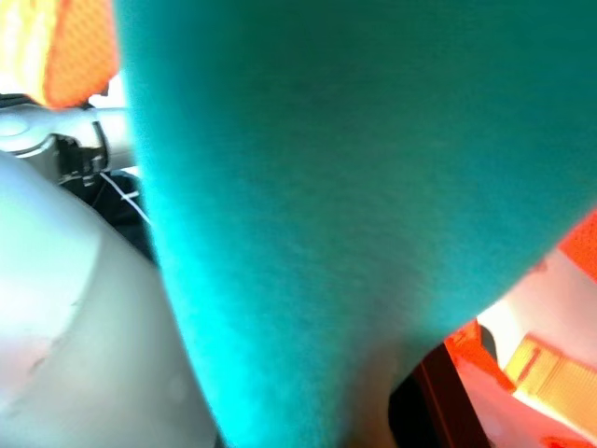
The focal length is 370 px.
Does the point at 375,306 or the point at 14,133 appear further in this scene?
the point at 14,133

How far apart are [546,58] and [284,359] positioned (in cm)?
6.7

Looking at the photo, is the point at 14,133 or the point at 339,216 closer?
the point at 339,216

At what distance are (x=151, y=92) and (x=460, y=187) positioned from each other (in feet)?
0.172

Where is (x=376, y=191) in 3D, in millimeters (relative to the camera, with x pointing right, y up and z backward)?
(13, 5, -59)

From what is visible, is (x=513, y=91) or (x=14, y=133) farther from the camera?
(x=14, y=133)

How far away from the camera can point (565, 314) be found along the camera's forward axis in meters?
0.195

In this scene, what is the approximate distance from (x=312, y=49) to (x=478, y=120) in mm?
32

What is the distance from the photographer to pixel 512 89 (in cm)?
6.4

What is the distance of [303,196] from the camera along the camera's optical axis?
58 millimetres

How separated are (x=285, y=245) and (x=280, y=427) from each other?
1.05 inches

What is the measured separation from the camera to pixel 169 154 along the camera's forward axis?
56 mm

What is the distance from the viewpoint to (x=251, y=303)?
55 millimetres

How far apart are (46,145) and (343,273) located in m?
0.346

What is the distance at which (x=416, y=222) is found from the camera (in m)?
0.060

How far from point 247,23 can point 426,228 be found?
4.3 centimetres

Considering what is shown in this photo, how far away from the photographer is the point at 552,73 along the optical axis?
0.064 m

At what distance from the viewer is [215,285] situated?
0.055 meters

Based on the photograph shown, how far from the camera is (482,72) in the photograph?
0.062 m

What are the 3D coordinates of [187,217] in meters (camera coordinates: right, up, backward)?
(-0.016, 0.001, -0.055)

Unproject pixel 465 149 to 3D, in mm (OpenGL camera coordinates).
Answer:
(30, 13, -63)
